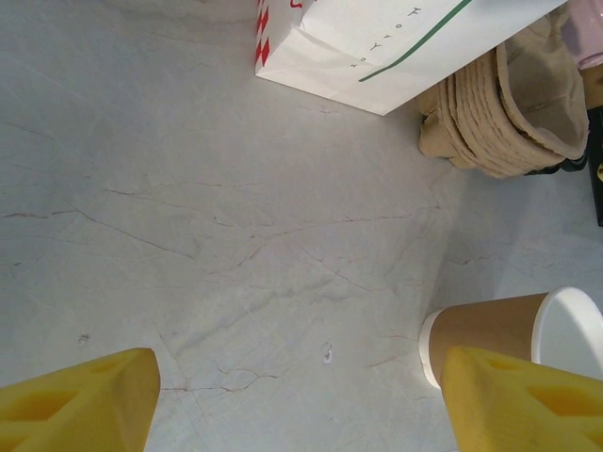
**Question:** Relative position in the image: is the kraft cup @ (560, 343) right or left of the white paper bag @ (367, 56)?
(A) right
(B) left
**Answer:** (A)

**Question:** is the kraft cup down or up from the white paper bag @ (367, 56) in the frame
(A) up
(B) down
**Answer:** (B)

